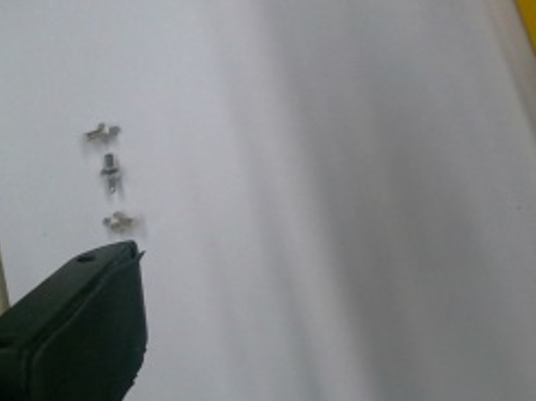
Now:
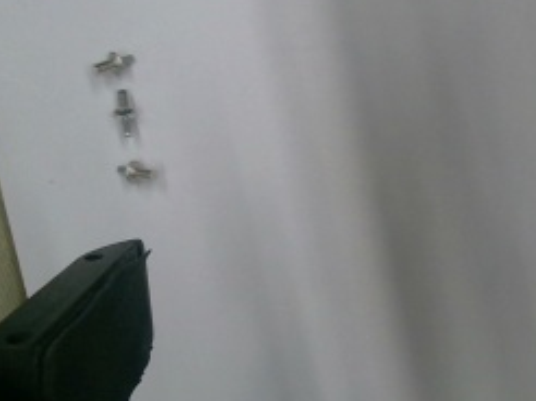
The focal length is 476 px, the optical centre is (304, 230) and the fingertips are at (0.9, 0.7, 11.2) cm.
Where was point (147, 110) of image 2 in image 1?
[130, 170]
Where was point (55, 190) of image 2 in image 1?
[47, 242]
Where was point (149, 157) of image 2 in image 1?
[131, 208]
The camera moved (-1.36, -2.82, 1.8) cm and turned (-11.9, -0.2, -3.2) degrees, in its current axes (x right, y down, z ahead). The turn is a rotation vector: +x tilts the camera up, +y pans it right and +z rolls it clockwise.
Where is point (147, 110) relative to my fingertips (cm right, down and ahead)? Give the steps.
Match in image 1: (130, 170)
Lens distortion: small
Corrected for the turn = (130, 170) rotated by (11.9, 0.2, 3.2) degrees = (130, 55)
Parallax in y = 55 - 110 = -55 px
Pixels from centre = 55 - 230 = -175 px
Depth = (focal length × move down - pixels from centre × move ahead) / parallax = (476 × (-2.82) - (-175) × 1.8) / (-55) = (-1342.32 - (-315)) / (-55) = -1027.32 / (-55) = 18.7 cm
Right of the camera = (x - centre x) × depth / focal length = (147 - 304) × 18.7 / 476 = -6.2 cm
Down from the camera = (y - centre y) × depth / focal length = (110 - 230) × 18.7 / 476 = -4.7 cm
Offset = (right, down, depth) - fingertips = (-6.2, -4.7, 18.7) - (0.9, 0.7, 11.2) = (-7.1, -5.4, 7.5) cm
Would the fingertips close on that exact spot? no
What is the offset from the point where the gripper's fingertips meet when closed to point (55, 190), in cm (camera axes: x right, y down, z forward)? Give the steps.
Match in image 1: (47, 242)
Lens distortion: small
Corrected for the turn = (47, 242) rotated by (11.9, 0.2, 3.2) degrees = (47, 128)
Parallax in y = 128 - 190 = -62 px
Pixels from centre = 128 - 230 = -102 px
Depth = (focal length × move down - pixels from centre × move ahead) / parallax = (476 × (-2.82) - (-102) × 1.8) / (-62) = (-1342.32 - (-183.6)) / (-62) = -1158.72 / (-62) = 18.7 cm
Right of the camera = (x - centre x) × depth / focal length = (55 - 304) × 18.7 / 476 = -9.8 cm
Down from the camera = (y - centre y) × depth / focal length = (190 - 230) × 18.7 / 476 = -1.6 cm
Offset = (right, down, depth) - fingertips = (-9.8, -1.6, 18.7) - (0.9, 0.7, 11.2) = (-10.7, -2.3, 7.5) cm
Would the fingertips close on that exact spot? no
